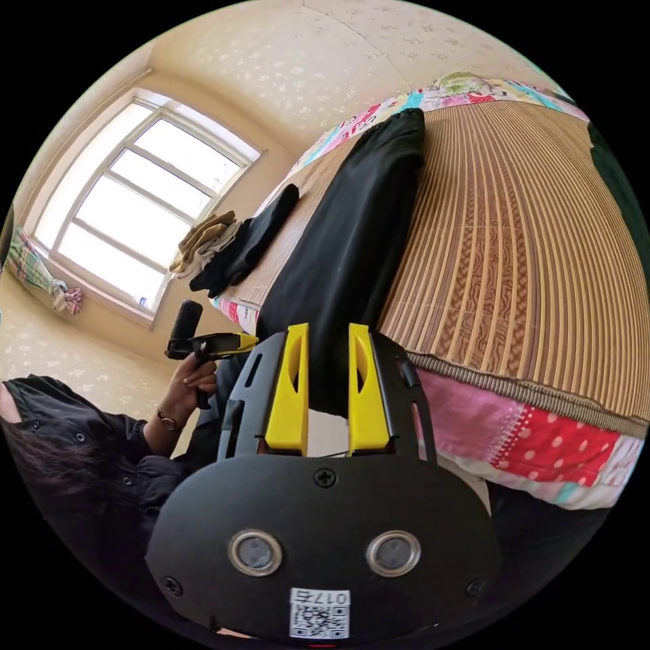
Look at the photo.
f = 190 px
**I'd like the distance from the camera to pixel (433,341).**
It's about 14.0 cm away.

**Which is the far one, pixel (292,342) or pixel (236,181)?**
Pixel (236,181) is further.

**Verify: pixel (178,202) has smaller depth from the camera than pixel (393,404). Yes or no?**
no

**Taking 80 cm as the threshold, is pixel (168,297) beyond it from the camera? Yes or no?**
yes

**Depth to pixel (212,198), please.**
That's 136.7 cm.

